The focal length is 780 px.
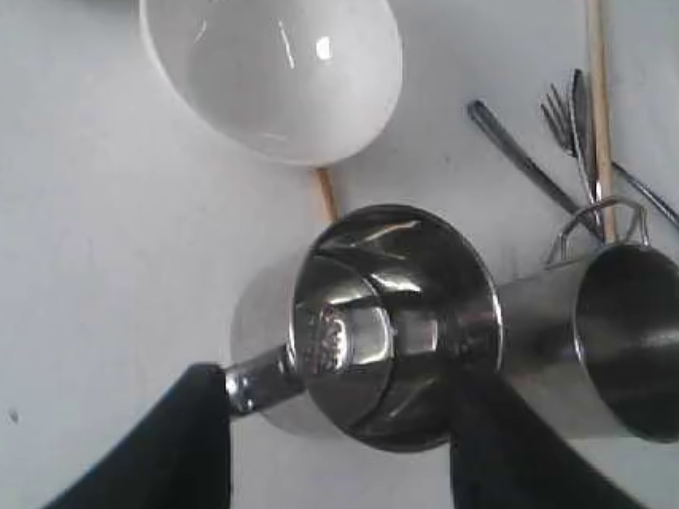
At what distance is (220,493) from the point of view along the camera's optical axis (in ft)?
0.360

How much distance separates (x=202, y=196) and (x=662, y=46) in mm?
357

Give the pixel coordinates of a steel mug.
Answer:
(384,326)

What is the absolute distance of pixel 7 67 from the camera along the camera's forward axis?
30.4cm

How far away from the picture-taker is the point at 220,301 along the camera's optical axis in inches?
12.63

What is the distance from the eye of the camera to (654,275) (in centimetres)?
34.7

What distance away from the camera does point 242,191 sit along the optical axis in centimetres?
33.9

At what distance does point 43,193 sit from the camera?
0.298 m

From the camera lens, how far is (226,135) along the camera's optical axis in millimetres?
333

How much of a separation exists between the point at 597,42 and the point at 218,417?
0.451 metres

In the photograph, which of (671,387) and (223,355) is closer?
(223,355)

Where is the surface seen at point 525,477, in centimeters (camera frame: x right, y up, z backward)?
(2.0, -2.4, -8.6)

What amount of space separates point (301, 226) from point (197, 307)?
2.44 inches

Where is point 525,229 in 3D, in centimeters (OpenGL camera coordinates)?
(9.9, 1.3, -41.7)

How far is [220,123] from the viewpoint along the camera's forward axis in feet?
1.116

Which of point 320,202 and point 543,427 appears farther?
point 320,202

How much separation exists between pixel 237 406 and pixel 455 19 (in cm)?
25.8

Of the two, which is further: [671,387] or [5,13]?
[671,387]
